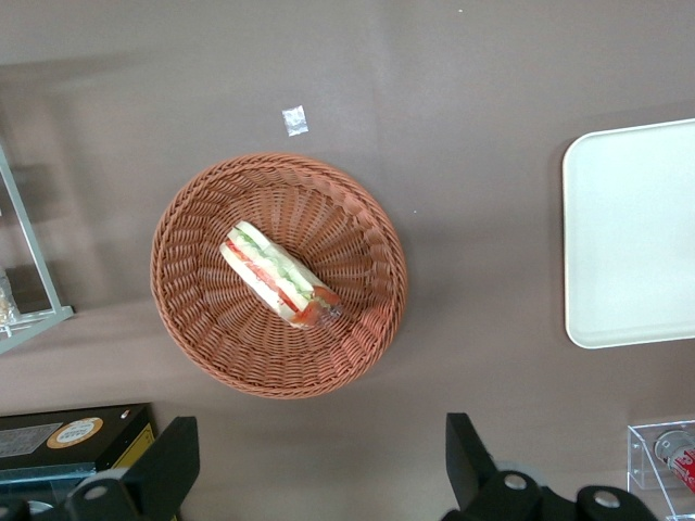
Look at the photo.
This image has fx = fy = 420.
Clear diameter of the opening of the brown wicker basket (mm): 274
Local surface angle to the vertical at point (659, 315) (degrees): 90
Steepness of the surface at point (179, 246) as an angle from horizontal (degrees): 60
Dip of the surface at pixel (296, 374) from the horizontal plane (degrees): 59
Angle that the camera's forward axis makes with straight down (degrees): 14
